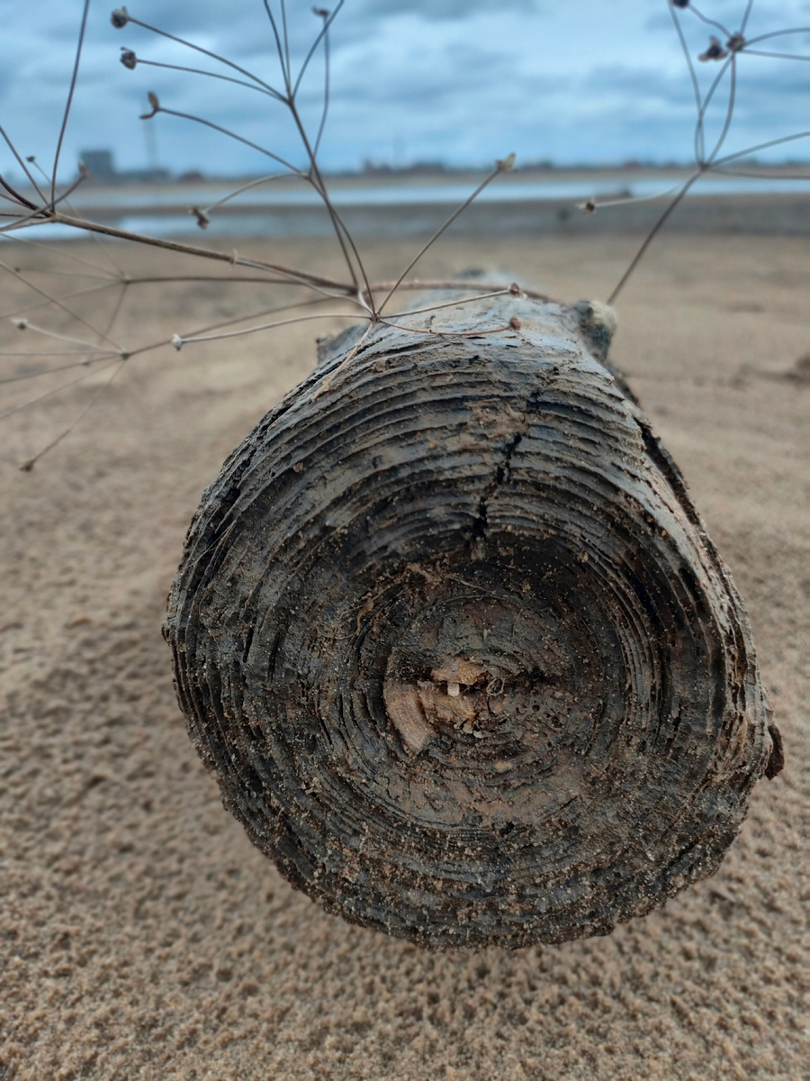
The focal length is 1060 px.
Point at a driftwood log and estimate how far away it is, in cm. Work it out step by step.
Location: (469, 636)
Endpoints: (361, 328), (571, 933)
Size in pixels = √((571 - 361)² + (933 - 328)²) = 640 px
Actual size ≈ 17.0 cm
Depth = focal length · actual size / size in pixels = 1060 · 17.0 / 640 = 28.2 cm
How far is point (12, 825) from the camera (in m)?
0.383
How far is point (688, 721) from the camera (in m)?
0.276
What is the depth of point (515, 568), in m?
0.270
